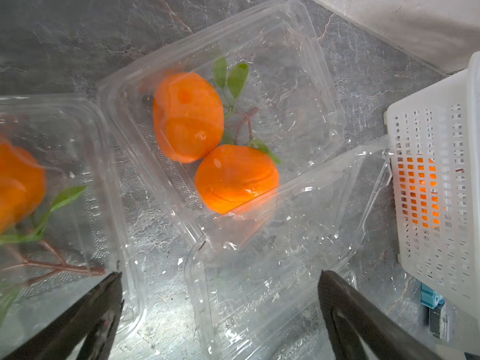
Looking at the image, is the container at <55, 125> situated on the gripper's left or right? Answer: left
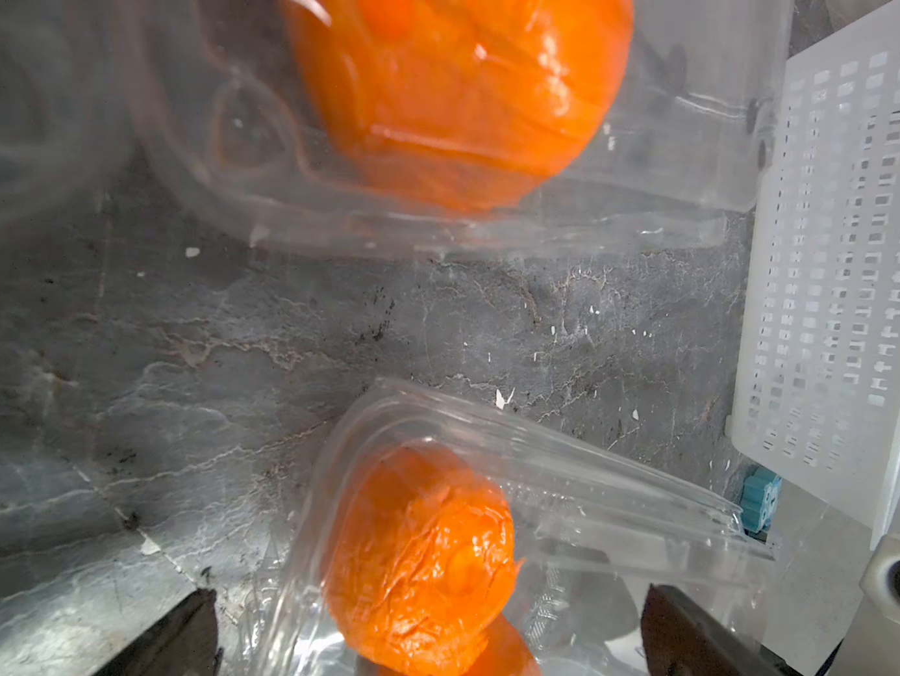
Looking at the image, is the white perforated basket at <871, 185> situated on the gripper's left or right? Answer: right
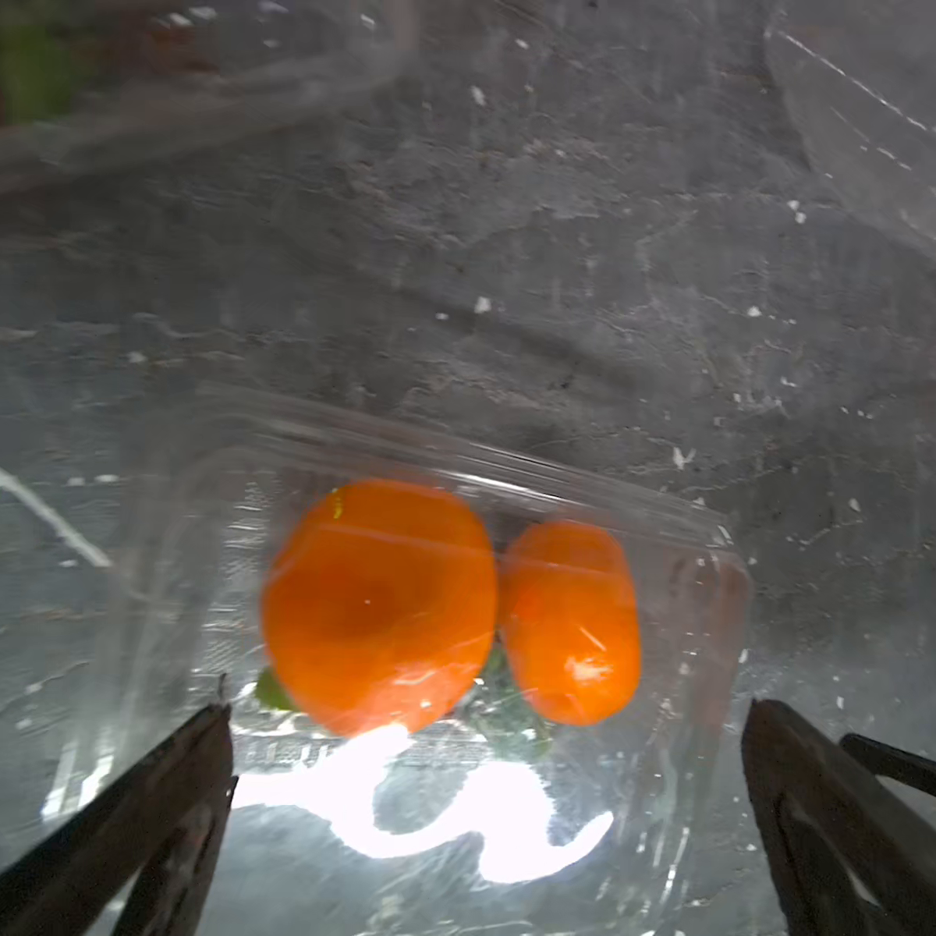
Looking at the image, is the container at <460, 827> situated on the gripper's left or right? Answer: left
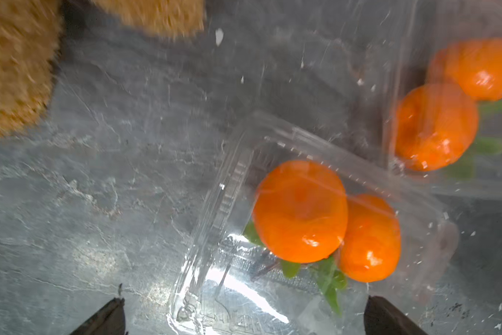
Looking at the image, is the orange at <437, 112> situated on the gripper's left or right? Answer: right
